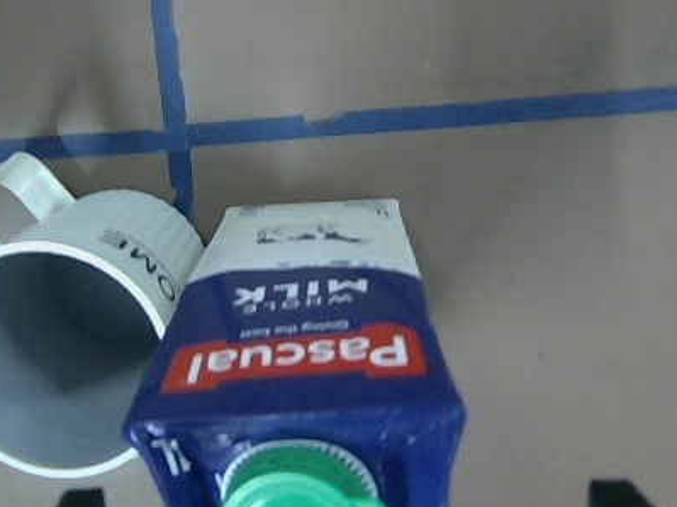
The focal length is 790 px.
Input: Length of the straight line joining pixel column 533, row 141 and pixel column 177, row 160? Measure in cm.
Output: It comes to 14.9 centimeters.
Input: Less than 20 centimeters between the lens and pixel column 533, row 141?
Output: No
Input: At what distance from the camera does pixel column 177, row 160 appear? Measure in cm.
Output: 33.1 centimeters, roughly.
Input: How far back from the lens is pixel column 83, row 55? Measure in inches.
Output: Roughly 12.5 inches.
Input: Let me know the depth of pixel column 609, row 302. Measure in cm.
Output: About 35.1 centimeters.
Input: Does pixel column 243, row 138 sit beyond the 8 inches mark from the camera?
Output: Yes
